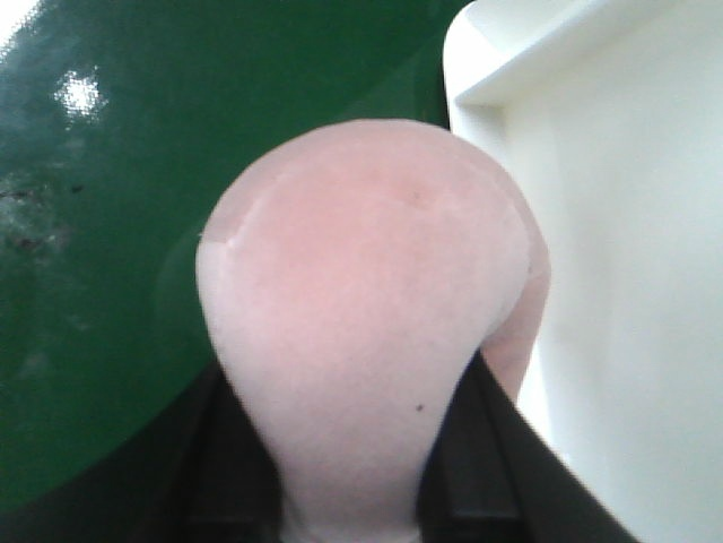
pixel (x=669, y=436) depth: 18.6 centimeters
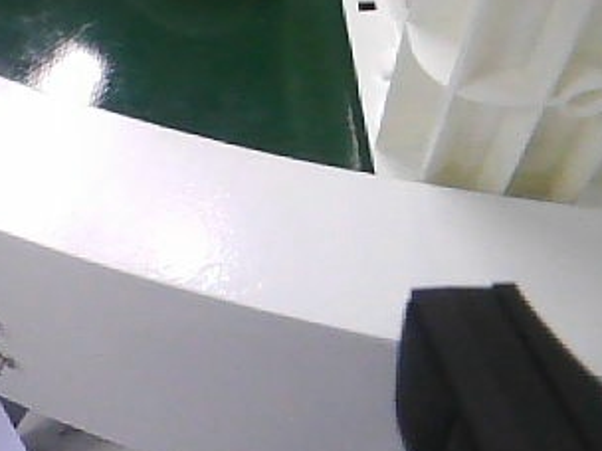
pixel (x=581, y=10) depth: 27.9 centimeters
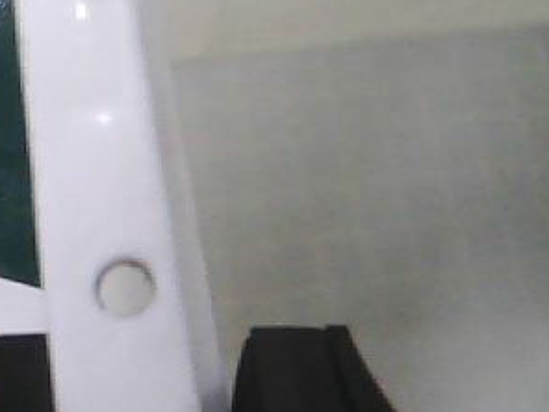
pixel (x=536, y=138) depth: 35.8 centimeters
